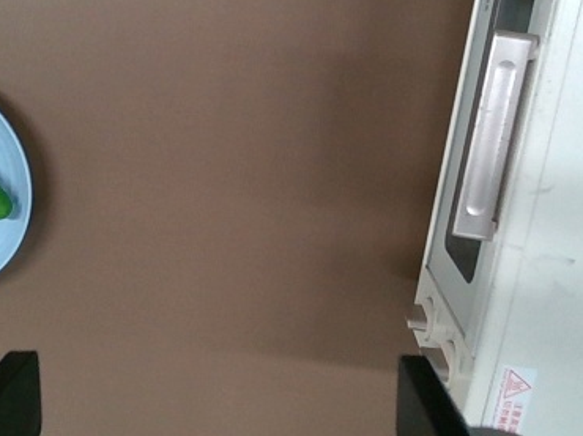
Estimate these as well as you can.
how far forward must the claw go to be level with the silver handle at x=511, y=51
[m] Approximately 0.225 meters.
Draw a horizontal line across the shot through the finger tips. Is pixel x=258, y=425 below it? Yes.
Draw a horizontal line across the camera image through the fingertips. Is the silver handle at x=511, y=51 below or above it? The silver handle at x=511, y=51 appears above the fingertips in the camera image.
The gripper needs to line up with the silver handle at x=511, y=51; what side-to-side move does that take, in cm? 15.5 centimeters to the right or so.
